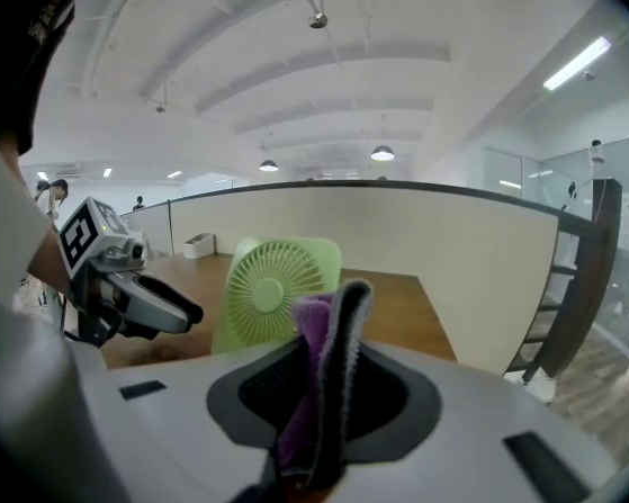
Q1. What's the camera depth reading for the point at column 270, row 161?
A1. approx. 4359 mm

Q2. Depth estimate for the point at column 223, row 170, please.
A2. approx. 4790 mm

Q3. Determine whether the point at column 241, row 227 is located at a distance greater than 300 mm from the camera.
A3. yep

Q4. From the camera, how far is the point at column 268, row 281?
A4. approx. 167 mm

